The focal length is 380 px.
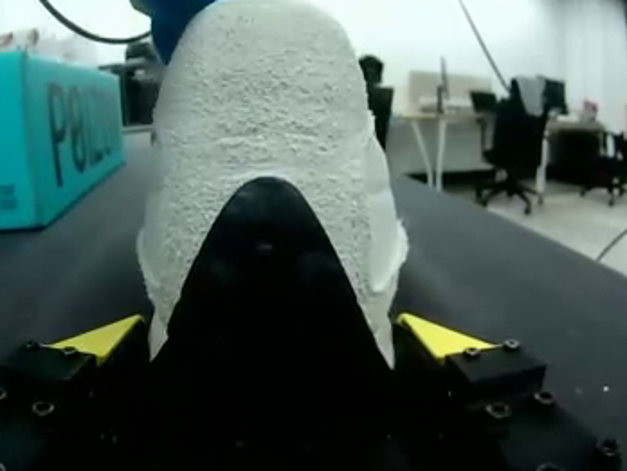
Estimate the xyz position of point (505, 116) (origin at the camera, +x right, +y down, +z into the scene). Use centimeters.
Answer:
(152.5, -87.6, 260.8)

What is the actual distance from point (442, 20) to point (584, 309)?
12.737 ft

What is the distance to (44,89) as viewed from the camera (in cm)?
26.5

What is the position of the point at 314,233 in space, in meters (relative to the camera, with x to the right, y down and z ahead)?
(0.000, 0.000, 0.078)

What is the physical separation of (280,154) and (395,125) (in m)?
3.489

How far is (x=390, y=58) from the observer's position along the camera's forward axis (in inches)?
125.65

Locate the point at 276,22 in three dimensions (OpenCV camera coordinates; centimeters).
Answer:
(-0.8, -5.1, 8.1)

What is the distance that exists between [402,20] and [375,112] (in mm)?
1595

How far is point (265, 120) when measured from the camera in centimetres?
8.0

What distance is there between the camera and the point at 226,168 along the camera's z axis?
0.079 meters

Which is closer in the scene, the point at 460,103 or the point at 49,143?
the point at 49,143

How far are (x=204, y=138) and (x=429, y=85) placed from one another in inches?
145.97

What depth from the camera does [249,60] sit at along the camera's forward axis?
0.080m

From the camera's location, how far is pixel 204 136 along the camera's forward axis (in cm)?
7.9

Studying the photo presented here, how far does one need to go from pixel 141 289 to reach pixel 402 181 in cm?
33.6

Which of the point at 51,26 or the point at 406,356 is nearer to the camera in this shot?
the point at 406,356

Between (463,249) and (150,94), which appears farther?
(150,94)

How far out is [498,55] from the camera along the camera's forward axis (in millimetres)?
3446

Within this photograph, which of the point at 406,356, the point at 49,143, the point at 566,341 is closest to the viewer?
the point at 406,356

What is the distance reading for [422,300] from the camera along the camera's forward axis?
18.1 centimetres

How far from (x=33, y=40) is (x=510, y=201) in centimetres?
446.7

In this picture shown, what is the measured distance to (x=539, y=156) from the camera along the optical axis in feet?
8.866

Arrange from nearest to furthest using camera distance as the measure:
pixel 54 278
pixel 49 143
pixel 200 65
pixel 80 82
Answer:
pixel 200 65 < pixel 54 278 < pixel 49 143 < pixel 80 82
